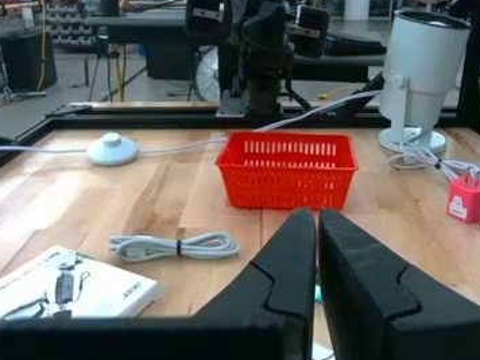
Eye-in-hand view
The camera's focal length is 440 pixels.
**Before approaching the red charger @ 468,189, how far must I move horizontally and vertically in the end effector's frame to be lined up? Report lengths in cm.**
20.0 centimetres to the right, 14.8 centimetres down

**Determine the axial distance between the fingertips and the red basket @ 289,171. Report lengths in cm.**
~35.7 centimetres

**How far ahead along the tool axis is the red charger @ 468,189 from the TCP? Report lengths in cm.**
~33.9 centimetres

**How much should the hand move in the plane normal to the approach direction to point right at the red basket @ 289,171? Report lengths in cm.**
0.3 centimetres to the right, 13.5 centimetres down

